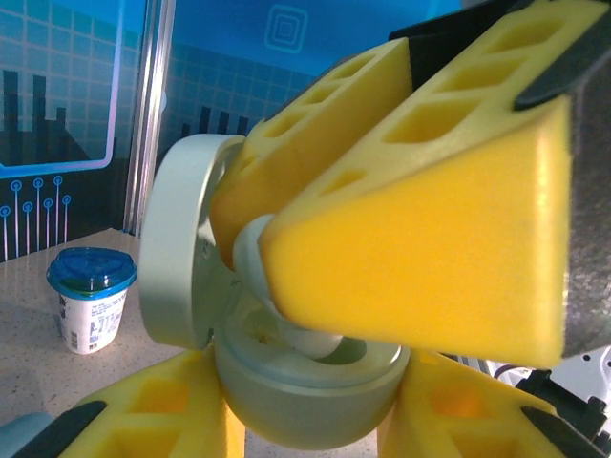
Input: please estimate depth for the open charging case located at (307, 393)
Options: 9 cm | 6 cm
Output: 6 cm
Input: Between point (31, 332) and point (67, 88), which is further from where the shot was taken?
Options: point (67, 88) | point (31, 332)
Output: point (67, 88)
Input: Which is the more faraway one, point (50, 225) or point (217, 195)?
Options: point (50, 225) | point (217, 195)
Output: point (50, 225)
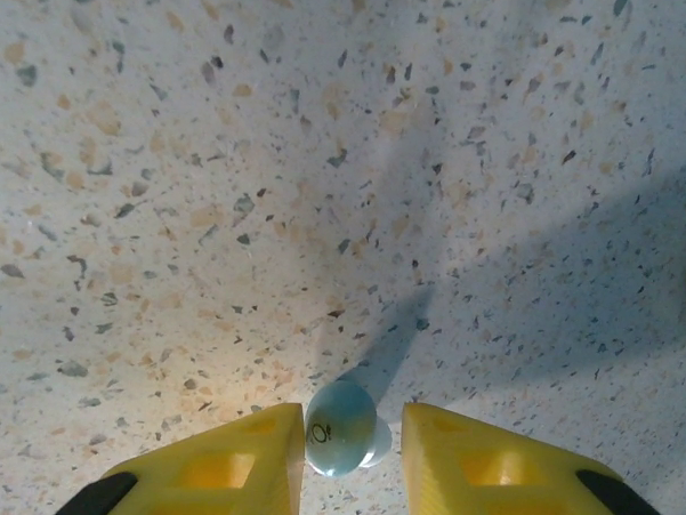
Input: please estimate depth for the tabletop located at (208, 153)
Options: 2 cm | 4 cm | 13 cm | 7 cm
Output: 7 cm
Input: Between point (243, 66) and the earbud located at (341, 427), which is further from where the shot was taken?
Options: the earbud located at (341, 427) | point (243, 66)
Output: the earbud located at (341, 427)
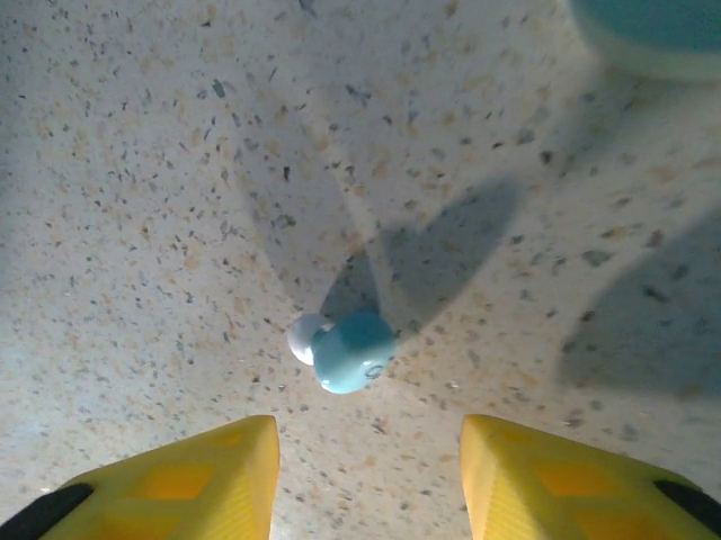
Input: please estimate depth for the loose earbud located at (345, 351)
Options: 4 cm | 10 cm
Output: 10 cm
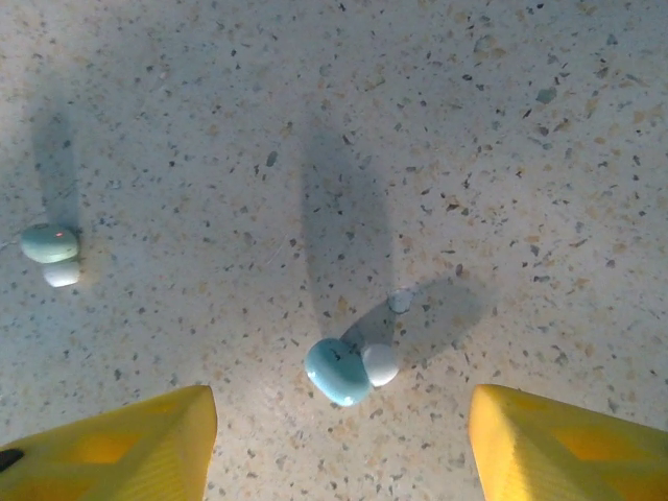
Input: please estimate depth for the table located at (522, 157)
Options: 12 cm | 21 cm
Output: 12 cm
